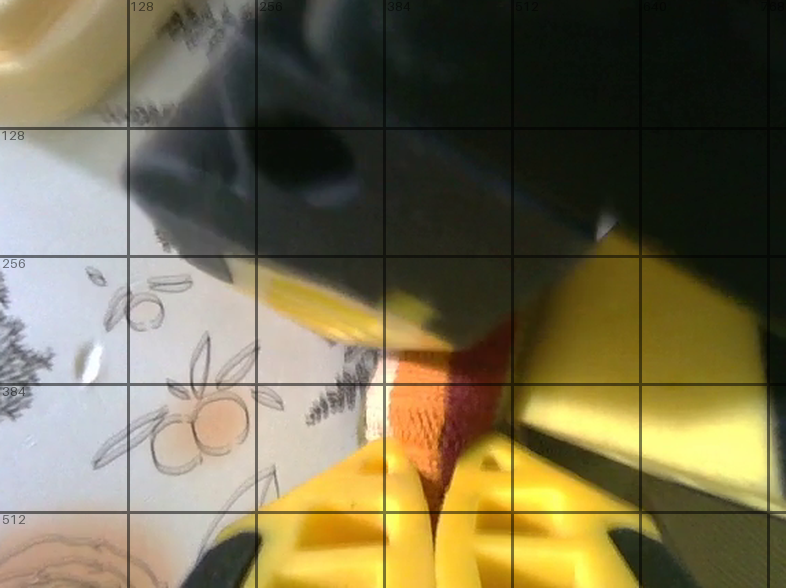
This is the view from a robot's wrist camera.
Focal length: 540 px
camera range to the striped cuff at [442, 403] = 8.4cm
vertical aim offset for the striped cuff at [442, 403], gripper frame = 1.5cm up
